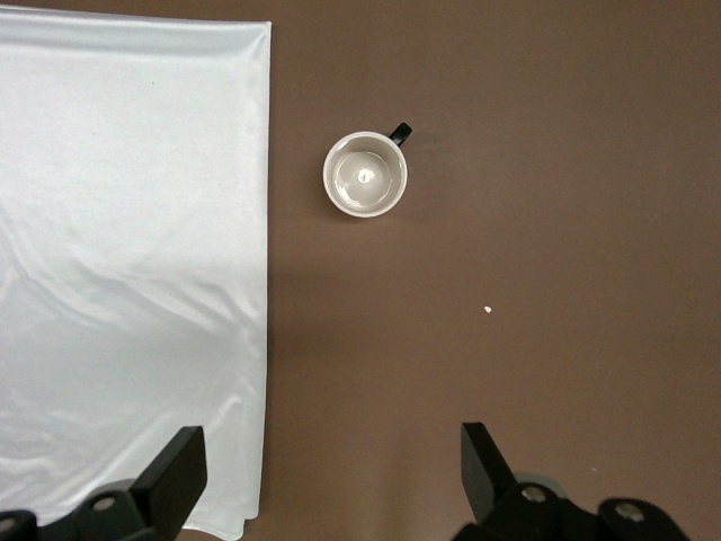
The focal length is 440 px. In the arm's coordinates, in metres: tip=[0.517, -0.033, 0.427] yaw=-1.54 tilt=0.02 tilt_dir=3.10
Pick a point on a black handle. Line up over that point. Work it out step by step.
Black handle: pixel (401, 132)
Where the gripper would land: (352, 274)
Error right in the picture ≈ 0.060 m
Error up in the picture ≈ 0.175 m
Picture right, in the arm's axes = (cos(yaw), sin(yaw)) = (cos(-1.54), sin(-1.54)) = (0.031, -1.000)
Picture up, in the arm's axes = (-sin(yaw), cos(yaw)) = (1.000, 0.031)
Move = error right * picture right + error up * picture up = 0.060 * (0.031, -1.000) + 0.175 * (1.000, 0.031) = (0.177, -0.055) m
New position = tip + move = (0.517, -0.033) + (0.177, -0.055) = (0.694, -0.088) m
Distance to move = sqrt(0.177^2 + (-0.055)^2) = 0.185 m
Lined up before moving (within 0.02 m)? 0.185 >= 0.02, so no
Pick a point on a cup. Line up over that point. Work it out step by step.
Cup: pixel (364, 168)
Where the gripper would land: (352, 274)
Error right in the picture ≈ 0.017 m
Error up in the picture ≈ 0.141 m
Picture right, in the arm's axes = (cos(yaw), sin(yaw)) = (cos(-1.54), sin(-1.54)) = (0.031, -1.000)
Picture up, in the arm's axes = (-sin(yaw), cos(yaw)) = (1.000, 0.031)
Move = error right * picture right + error up * picture up = 0.017 * (0.031, -1.000) + 0.141 * (1.000, 0.031) = (0.142, -0.013) m
New position = tip + move = (0.517, -0.033) + (0.142, -0.013) = (0.659, -0.046) m
Distance to move = sqrt(0.142^2 + (-0.013)^2) = 0.143 m
Lined up before moving (within 0.02 m)? 0.143 >= 0.02, so no
